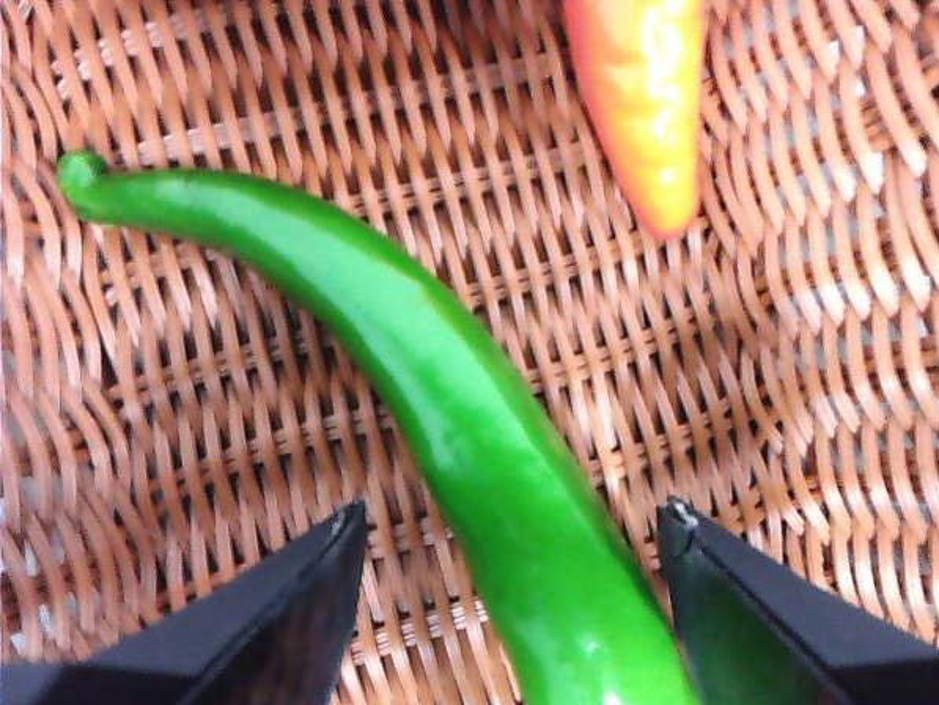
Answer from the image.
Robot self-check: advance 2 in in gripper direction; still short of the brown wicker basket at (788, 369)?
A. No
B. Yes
A.
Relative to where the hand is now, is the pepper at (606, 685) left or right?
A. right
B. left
A.
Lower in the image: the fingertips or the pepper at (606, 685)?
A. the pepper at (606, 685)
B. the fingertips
A.
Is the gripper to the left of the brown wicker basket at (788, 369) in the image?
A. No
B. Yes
B.
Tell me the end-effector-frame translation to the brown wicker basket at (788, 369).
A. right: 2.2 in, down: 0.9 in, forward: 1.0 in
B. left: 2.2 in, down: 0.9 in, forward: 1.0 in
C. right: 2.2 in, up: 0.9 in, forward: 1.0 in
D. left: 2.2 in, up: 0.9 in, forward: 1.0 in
C.
